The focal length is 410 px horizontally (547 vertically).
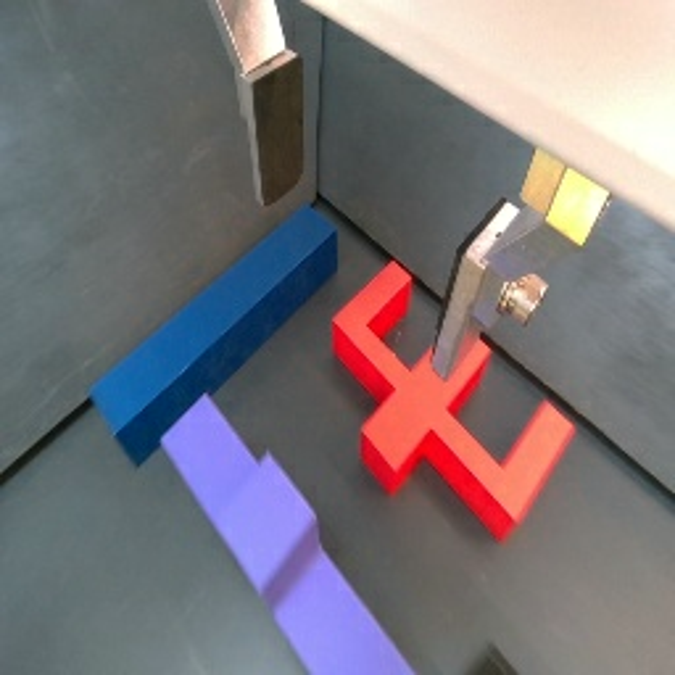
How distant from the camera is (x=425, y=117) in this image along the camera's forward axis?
337 millimetres

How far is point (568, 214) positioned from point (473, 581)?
204mm

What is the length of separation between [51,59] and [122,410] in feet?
0.633

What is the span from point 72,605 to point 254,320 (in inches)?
6.92

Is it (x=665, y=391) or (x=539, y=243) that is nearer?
(x=539, y=243)

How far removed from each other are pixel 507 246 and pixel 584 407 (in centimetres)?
22.9

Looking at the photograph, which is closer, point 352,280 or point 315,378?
point 315,378

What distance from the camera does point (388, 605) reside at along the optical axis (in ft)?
0.794

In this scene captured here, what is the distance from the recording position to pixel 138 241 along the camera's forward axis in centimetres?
31.7

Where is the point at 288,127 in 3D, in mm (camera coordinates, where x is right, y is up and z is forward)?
(-15, 58, 149)

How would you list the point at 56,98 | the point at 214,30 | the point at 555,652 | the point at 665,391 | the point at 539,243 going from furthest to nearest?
the point at 214,30
the point at 56,98
the point at 665,391
the point at 555,652
the point at 539,243

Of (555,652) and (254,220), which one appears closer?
(555,652)

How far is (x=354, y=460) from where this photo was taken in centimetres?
28.4

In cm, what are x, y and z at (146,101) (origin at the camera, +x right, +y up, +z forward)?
(-14.3, 14.0, 32.0)

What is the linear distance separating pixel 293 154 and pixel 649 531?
27.8 centimetres

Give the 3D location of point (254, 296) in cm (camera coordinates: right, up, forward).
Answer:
(-5.6, 2.4, 30.7)

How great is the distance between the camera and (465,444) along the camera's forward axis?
0.256 meters

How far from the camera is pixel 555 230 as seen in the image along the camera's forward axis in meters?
0.098

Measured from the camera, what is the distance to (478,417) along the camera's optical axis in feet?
0.977

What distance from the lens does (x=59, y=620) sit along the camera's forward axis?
24.1 cm

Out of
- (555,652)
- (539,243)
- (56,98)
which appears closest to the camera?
(539,243)

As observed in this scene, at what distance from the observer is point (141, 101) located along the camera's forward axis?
318 mm

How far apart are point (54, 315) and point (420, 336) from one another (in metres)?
0.271
